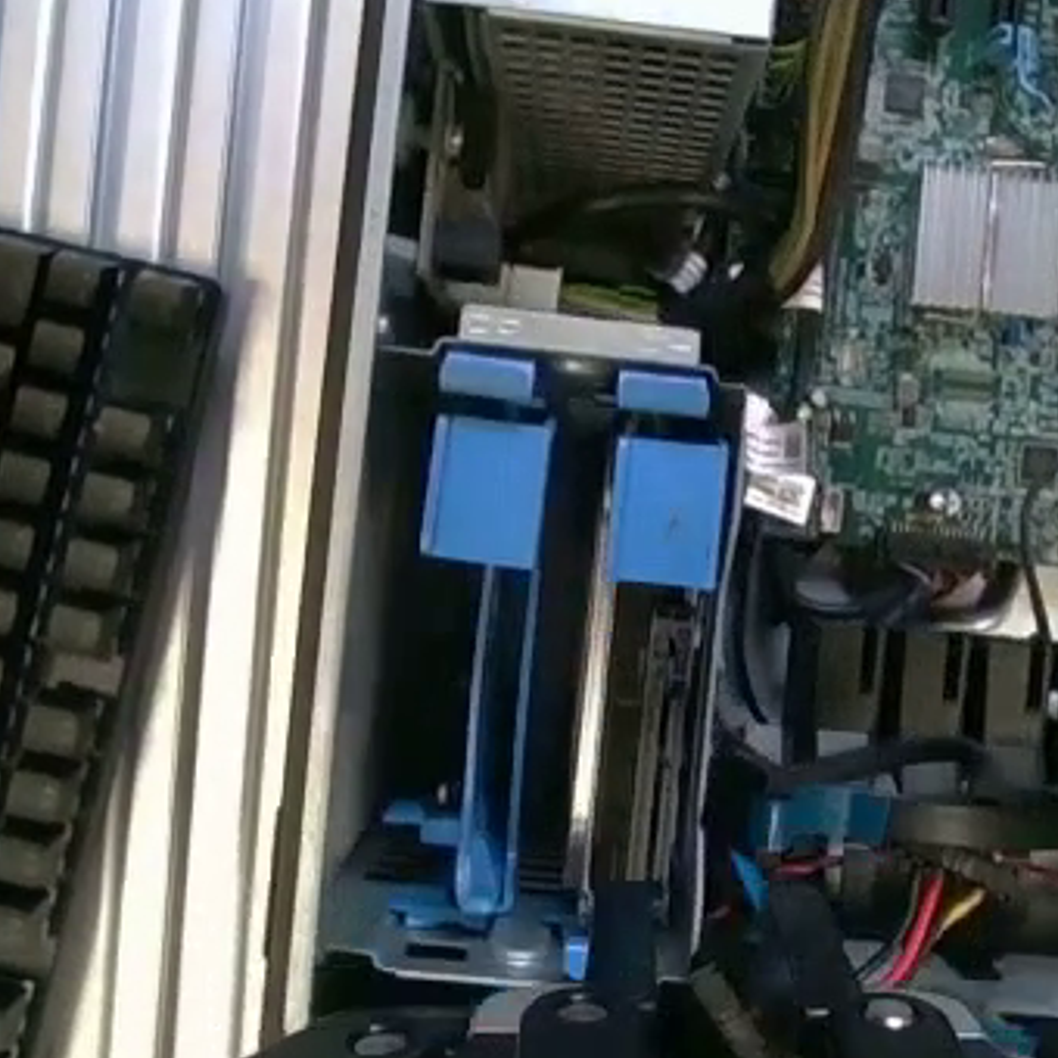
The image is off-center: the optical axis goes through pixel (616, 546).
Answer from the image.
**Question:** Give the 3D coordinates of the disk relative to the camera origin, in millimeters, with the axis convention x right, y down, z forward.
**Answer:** 5, 33, 234

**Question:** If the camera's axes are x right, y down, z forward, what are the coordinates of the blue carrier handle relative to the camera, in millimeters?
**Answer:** 10, -5, 228

